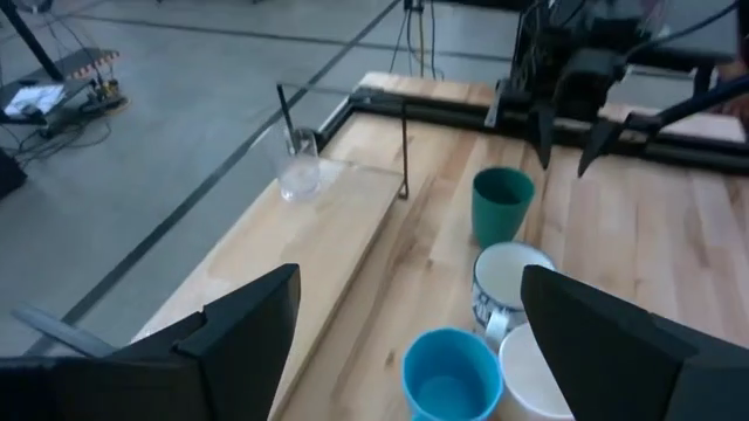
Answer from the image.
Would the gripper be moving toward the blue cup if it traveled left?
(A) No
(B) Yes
A
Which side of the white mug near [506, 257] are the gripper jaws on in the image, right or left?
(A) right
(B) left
B
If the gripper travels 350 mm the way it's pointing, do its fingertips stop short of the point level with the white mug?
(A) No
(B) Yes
A
